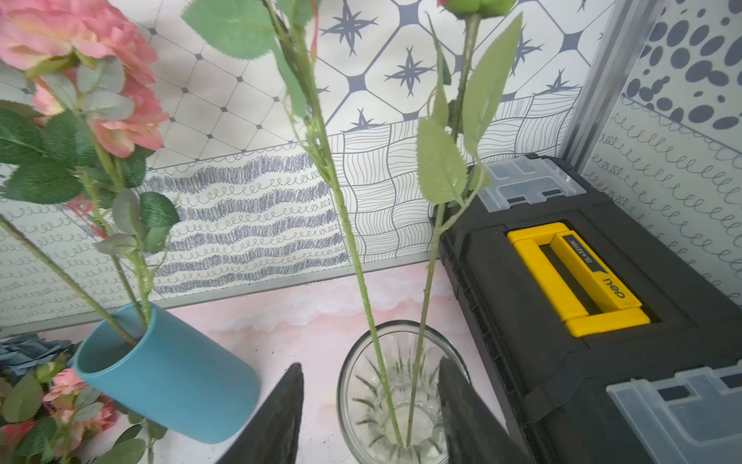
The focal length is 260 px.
Between the black toolbox at pixel (552, 371) and the blue vase, the object the gripper's fingertips would have to travel a shorter distance to reach is the black toolbox.
Sliding the pink flower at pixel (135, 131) over to the black toolbox at pixel (552, 371) would move it in the image in this vertical direction: down.
In image terms, to be aligned with the gripper, the pink flower must travel to the right.
